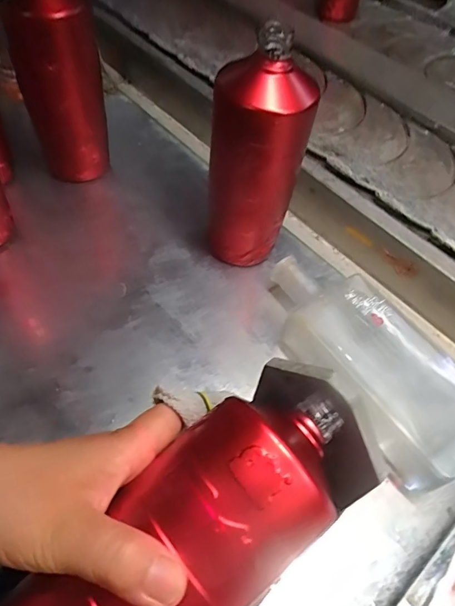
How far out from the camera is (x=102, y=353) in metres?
0.360

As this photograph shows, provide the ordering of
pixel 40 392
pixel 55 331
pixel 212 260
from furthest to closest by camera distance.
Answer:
pixel 212 260, pixel 55 331, pixel 40 392

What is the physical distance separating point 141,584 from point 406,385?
25.3 cm

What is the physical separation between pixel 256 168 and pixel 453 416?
255 millimetres

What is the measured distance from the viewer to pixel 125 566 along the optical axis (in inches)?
6.45

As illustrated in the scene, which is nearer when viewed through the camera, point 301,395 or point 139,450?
point 139,450

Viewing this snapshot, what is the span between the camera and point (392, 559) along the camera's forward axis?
0.310 metres

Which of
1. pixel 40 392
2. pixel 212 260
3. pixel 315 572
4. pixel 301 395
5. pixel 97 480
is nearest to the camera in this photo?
pixel 97 480

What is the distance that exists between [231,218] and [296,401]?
0.736ft

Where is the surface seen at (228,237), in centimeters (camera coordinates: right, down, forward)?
(0.1, -6.5, 42.3)

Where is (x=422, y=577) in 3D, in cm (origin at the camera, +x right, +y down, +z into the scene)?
(12.7, 17.9, 27.7)

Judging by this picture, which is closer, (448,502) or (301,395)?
(301,395)

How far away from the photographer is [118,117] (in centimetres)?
54.3

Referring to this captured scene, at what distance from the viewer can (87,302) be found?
383 millimetres

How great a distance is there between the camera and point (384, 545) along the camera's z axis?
31.3 cm

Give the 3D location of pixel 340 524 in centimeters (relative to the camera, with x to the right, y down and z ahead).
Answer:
(8.3, 16.4, 31.5)

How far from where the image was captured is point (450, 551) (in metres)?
0.286

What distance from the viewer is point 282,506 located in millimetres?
202

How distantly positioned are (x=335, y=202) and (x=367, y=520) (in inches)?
11.58

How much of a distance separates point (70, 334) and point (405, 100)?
1.945 ft

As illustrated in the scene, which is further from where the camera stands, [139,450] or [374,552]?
[374,552]

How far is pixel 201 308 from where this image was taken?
15.82 inches

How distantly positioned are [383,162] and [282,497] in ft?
1.529
